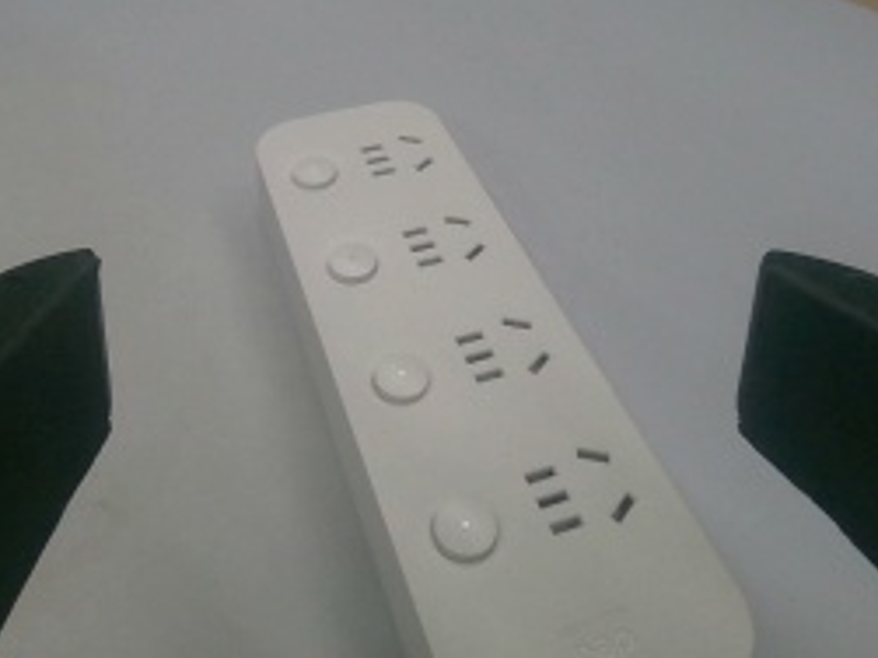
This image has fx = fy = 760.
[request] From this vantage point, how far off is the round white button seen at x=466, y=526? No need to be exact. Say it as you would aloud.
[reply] Seven inches
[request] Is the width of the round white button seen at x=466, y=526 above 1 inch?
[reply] No
